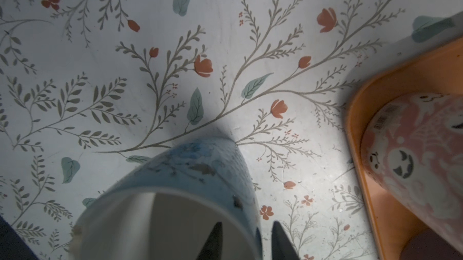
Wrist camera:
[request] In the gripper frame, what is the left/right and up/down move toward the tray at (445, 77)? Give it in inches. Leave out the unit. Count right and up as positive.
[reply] (6.4, 2.5)
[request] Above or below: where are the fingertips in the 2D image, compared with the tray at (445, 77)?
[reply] below
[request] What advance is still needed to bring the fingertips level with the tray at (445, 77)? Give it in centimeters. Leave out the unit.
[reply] 8.2
